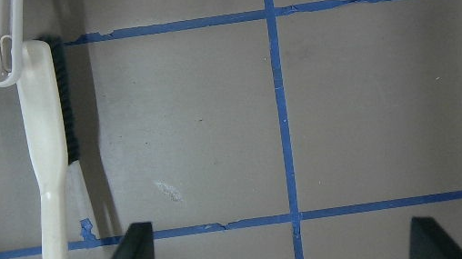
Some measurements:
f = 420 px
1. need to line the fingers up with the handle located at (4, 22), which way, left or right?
left
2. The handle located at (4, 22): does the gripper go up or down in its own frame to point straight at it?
up
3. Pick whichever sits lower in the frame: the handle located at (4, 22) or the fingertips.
the fingertips
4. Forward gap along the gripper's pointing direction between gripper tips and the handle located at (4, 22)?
24.8 centimetres
